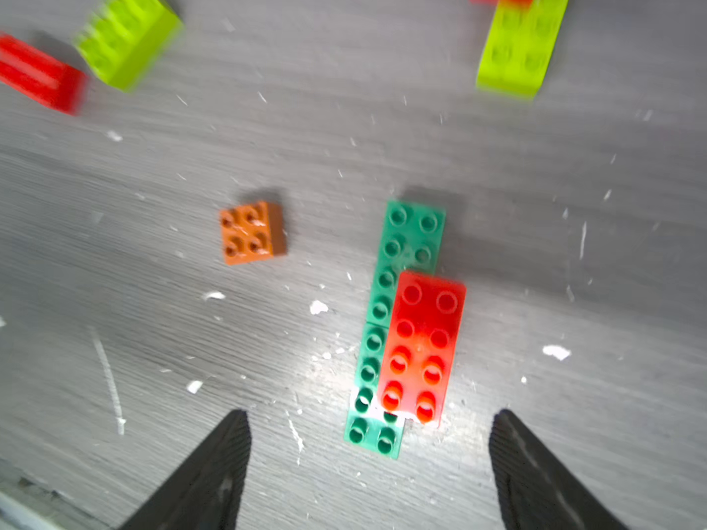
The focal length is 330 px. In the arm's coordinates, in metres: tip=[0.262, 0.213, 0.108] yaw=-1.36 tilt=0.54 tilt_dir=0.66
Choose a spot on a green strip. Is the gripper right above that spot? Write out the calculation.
Green strip: pixel (406, 238)
Going straight down, the gripper lands at: (412, 352)
Gap right in the image ≈ -0.006 m
Gap up in the image ≈ 0.050 m
Image right, in the arm's axes = (cos(yaw), sin(yaw)) = (cos(-1.36), sin(-1.36)) = (0.209, -0.978)
Image up, in the arm's axes = (-sin(yaw), cos(yaw)) = (0.978, 0.209)
Move = gap right · image right + gap up · image up = -0.006 · (0.209, -0.978) + 0.050 · (0.978, 0.209) = (0.048, 0.016) m
Goal = tip + move = (0.262, 0.213) + (0.048, 0.016) = (0.310, 0.229) m
Length of the move = √(0.048² + 0.016²) = 0.051 m
Lined up (within 0.02 m)? 0.051 ≥ 0.02, so no
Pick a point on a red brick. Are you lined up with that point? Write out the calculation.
Red brick: pixel (424, 342)
Going straight down, the gripper lands at: (412, 352)
Gap right in the image ≈ 0.006 m
Gap up in the image ≈ 0.004 m
Image right, in the arm's axes = (cos(yaw), sin(yaw)) = (cos(-1.36), sin(-1.36)) = (0.209, -0.978)
Image up, in the arm's axes = (-sin(yaw), cos(yaw)) = (0.978, 0.209)
Move = gap right · image right + gap up · image up = 0.006 · (0.209, -0.978) + 0.004 · (0.978, 0.209) = (0.005, -0.005) m
Goal = tip + move = (0.262, 0.213) + (0.005, -0.005) = (0.267, 0.208) m
Length of the move = √(0.005² + (-0.005)²) = 0.007 m
Lined up (within 0.02 m)? 0.007 < 0.02, so yes
